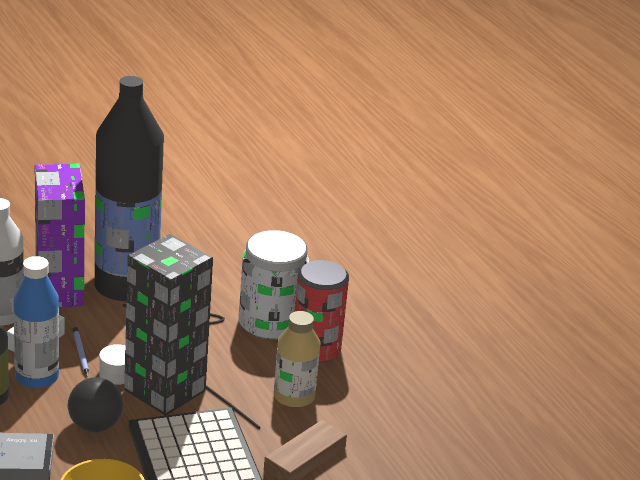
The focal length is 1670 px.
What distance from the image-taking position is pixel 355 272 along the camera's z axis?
7.755 ft

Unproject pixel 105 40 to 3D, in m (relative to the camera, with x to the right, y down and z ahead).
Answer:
(-0.378, -0.351, 2.932)

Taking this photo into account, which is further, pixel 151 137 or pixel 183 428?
pixel 151 137

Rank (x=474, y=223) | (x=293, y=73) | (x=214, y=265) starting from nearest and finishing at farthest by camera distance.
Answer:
(x=214, y=265) < (x=474, y=223) < (x=293, y=73)

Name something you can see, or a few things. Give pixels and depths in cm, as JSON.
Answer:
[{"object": "jar", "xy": [270, 282], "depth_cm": 215.4}, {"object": "ball", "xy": [95, 405], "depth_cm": 197.4}]

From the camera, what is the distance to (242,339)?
2204 mm

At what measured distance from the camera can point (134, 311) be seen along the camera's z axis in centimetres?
201.5

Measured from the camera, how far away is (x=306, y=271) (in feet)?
6.994

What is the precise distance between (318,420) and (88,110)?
2.812 ft

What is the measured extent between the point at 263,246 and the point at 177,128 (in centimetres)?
56.5

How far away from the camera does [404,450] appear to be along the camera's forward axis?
6.676 feet

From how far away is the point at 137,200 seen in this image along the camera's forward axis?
7.136 ft

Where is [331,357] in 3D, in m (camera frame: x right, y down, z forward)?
(0.015, 0.153, 2.172)

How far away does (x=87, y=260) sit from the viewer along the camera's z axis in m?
2.334

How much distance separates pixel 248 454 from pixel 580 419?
43.8 centimetres

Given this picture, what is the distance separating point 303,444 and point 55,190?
18.76 inches

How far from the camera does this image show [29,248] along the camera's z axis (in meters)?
2.347
